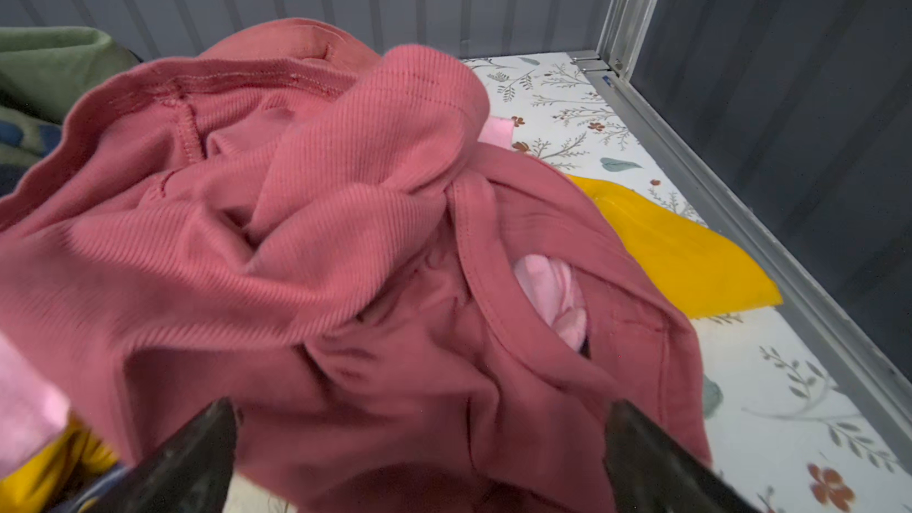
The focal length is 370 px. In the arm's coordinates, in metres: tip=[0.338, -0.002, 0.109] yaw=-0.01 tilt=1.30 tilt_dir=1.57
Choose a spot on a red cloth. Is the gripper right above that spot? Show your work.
Red cloth: pixel (405, 421)
Going straight down, the gripper lands at: (421, 489)
Offset right in the picture ≈ -0.006 m
Offset up in the picture ≈ 0.016 m
Picture right, in the arm's axes = (cos(yaw), sin(yaw)) = (cos(-0.01), sin(-0.01)) = (1.000, -0.010)
Picture up, in the arm's axes = (-sin(yaw), cos(yaw)) = (0.010, 1.000)
Move = offset right × picture right + offset up × picture up = -0.006 × (1.000, -0.010) + 0.016 × (0.010, 1.000) = (-0.006, 0.016) m
Target = tip + move = (0.338, -0.002) + (-0.006, 0.016) = (0.332, 0.014) m
Length of the move = √((-0.006)² + 0.016²) = 0.017 m
Lined up (within 0.02 m)? 0.017 < 0.02, so yes
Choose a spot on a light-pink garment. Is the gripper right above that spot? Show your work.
Light-pink garment: pixel (548, 286)
Going straight down, the gripper lands at: (421, 489)
Offset right in the picture ≈ 0.063 m
Offset up in the picture ≈ 0.077 m
Picture right, in the arm's axes = (cos(yaw), sin(yaw)) = (cos(-0.01), sin(-0.01)) = (1.000, -0.010)
Picture up, in the arm's axes = (-sin(yaw), cos(yaw)) = (0.010, 1.000)
Move = offset right × picture right + offset up × picture up = 0.063 × (1.000, -0.010) + 0.077 × (0.010, 1.000) = (0.064, 0.076) m
Target = tip + move = (0.338, -0.002) + (0.064, 0.076) = (0.402, 0.074) m
Length of the move = √(0.064² + 0.076²) = 0.099 m
Lined up (within 0.02 m)? 0.099 ≥ 0.02, so no
